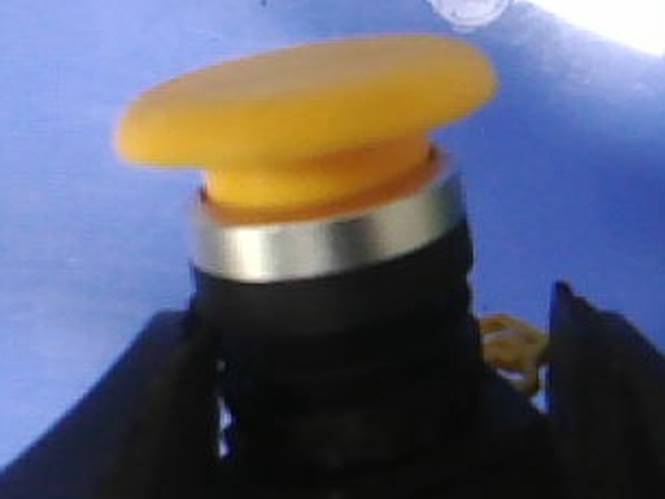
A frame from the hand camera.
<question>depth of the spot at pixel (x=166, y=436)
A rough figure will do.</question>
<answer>10 centimeters.</answer>
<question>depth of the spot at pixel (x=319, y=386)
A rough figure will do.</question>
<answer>11 centimeters.</answer>
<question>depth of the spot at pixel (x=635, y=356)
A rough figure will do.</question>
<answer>11 centimeters.</answer>
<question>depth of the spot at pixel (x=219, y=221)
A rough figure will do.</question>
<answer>11 centimeters.</answer>
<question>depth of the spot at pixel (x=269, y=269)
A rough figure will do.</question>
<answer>11 centimeters.</answer>
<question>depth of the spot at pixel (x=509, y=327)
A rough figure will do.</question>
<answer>15 centimeters.</answer>
